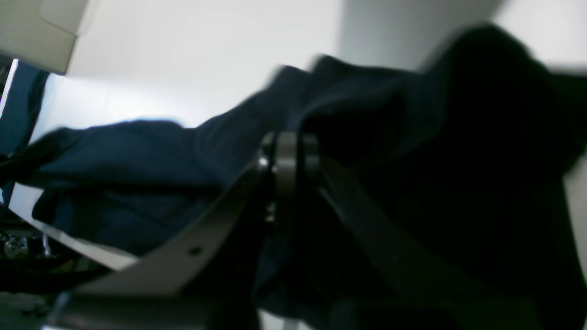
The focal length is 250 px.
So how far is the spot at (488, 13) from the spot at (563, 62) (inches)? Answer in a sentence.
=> I get 2.2 inches.
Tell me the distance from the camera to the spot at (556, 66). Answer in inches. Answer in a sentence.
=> That's 5.6 inches.
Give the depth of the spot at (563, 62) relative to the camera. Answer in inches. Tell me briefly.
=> Around 5.6 inches.
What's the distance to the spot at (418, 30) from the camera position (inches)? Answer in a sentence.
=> It's 7.4 inches away.
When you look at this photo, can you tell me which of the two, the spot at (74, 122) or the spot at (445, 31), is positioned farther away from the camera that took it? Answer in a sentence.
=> I'd go with the spot at (74, 122).
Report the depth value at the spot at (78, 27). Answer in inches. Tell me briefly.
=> 22.5 inches, roughly.
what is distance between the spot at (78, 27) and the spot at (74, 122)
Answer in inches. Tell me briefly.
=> About 9.6 inches apart.
